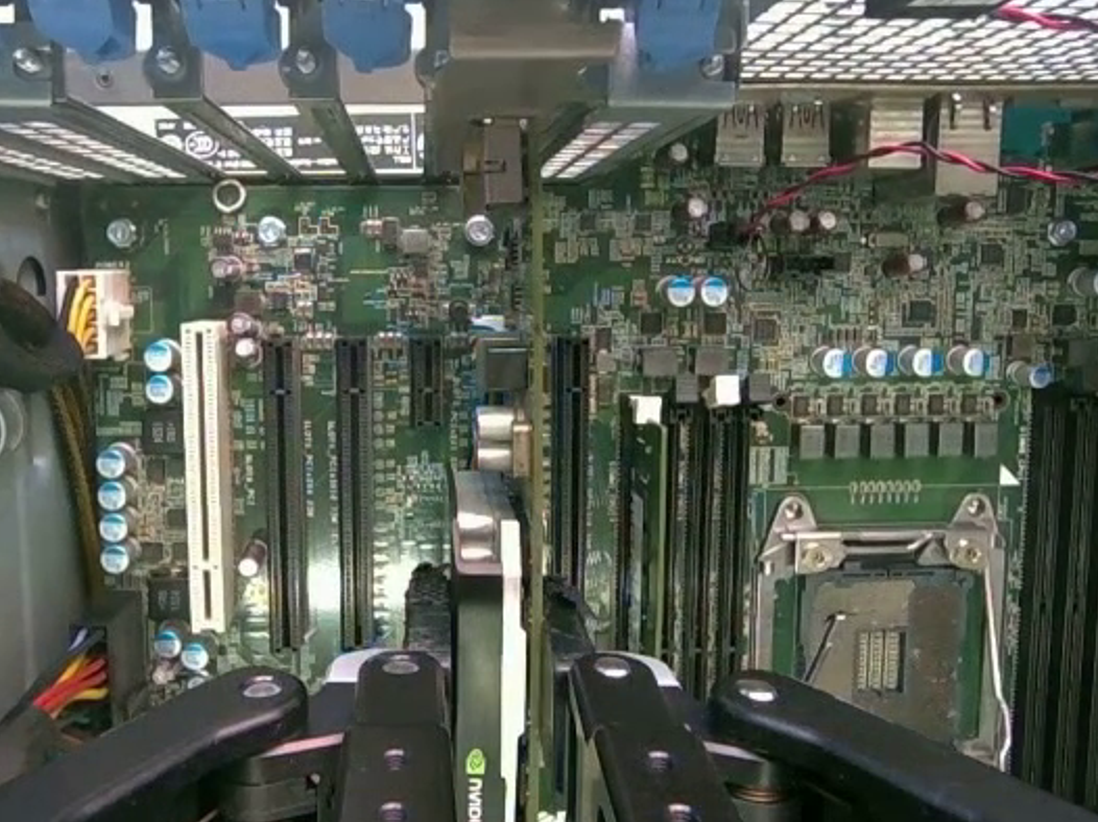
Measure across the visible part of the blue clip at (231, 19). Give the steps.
Physical size ≈ 1.2 cm
Edge pixels: (187, 25), (276, 14)
Apparent size = sqrt((276 - 187)^2 + (25 - 14)^2) = 90 px
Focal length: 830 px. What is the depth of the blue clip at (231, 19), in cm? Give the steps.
Depth = focal length * physical size / apparent size = 830 * 1.2 / 90 = 11.1 cm
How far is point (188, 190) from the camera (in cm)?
22.9
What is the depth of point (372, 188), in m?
0.23
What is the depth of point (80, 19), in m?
0.11
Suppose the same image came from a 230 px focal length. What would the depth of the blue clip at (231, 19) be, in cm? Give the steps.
Depth = focal length * physical size / apparent size = 230 * 1.2 / 90 = 3.1 cm
